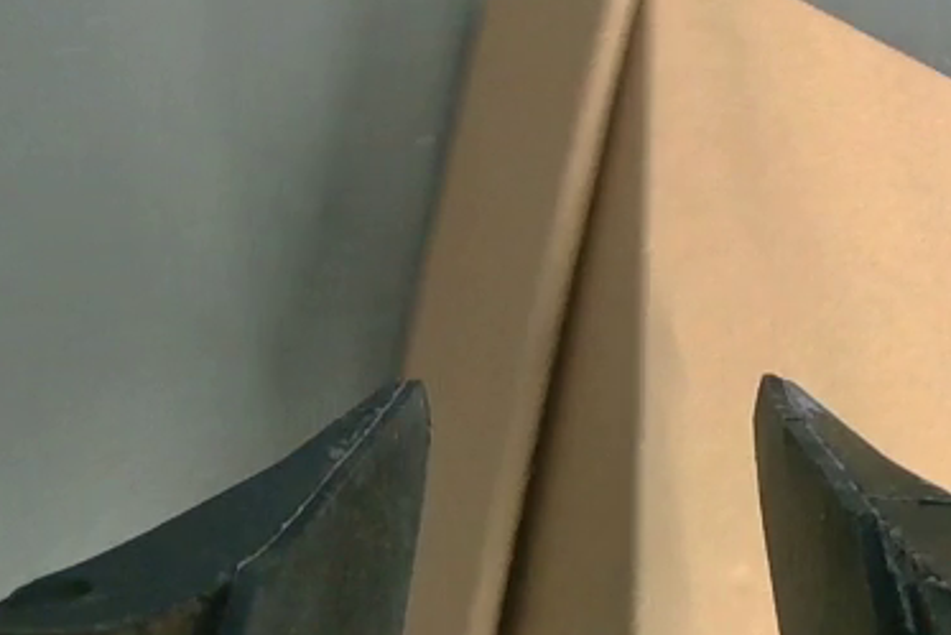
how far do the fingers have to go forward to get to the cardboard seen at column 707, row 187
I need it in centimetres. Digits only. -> 5.2
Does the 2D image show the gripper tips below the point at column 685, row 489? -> no
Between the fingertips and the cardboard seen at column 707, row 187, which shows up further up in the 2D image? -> the cardboard seen at column 707, row 187
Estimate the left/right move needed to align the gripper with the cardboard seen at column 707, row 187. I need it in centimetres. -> right: 2.2
